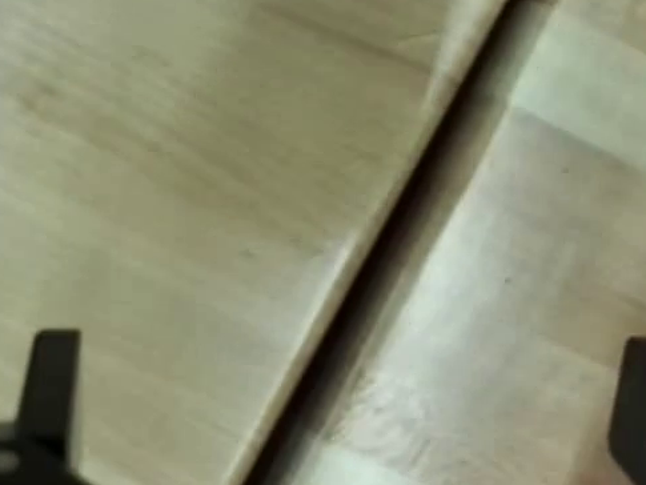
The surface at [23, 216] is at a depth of 0.256 m.
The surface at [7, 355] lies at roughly 0.261 m from the camera.
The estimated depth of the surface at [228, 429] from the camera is 0.276 m.
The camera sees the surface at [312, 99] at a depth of 0.264 m.
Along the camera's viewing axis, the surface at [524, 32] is 0.273 m out.
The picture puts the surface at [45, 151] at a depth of 0.254 m.
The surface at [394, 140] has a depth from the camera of 0.270 m.
